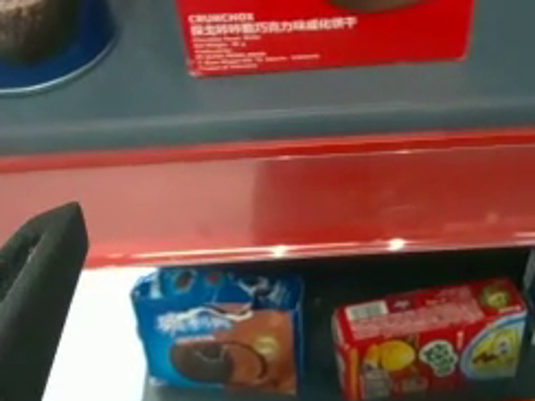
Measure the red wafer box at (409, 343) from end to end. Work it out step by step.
True size ≈ 15.3 cm
Edge pixels: (336, 355), (524, 326)
Size in pixels = √((524 - 336)² + (355 - 326)²) = 190 px
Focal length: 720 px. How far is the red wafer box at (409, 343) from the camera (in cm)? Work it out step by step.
Distance = focal length × true size / size in pixels = 720 × 15.3 / 190 = 58.0 cm
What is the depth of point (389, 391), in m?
0.61
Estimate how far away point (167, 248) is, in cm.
25.1
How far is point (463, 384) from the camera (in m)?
0.62
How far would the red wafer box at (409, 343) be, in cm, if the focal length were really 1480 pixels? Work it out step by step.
Distance = focal length × true size / size in pixels = 1480 × 15.3 / 190 = 119.2 cm
